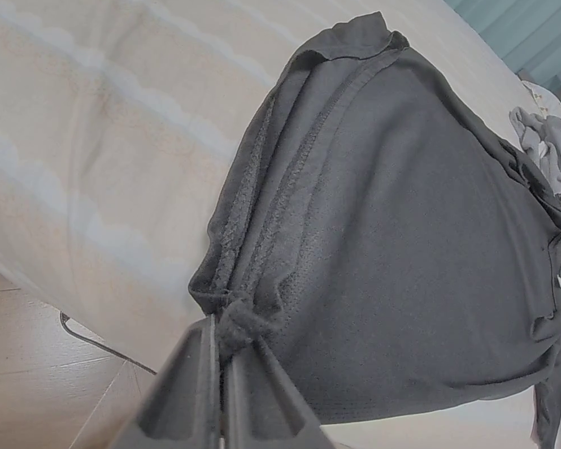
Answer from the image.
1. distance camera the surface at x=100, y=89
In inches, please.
5.1 inches
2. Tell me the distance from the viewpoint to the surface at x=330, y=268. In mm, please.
160 millimeters
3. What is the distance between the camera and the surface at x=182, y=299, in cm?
13.0 centimeters
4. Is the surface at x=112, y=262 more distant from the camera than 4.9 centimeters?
yes
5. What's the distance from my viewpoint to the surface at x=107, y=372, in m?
0.428 meters
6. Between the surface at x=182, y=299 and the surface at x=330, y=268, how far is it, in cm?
7.8 centimeters
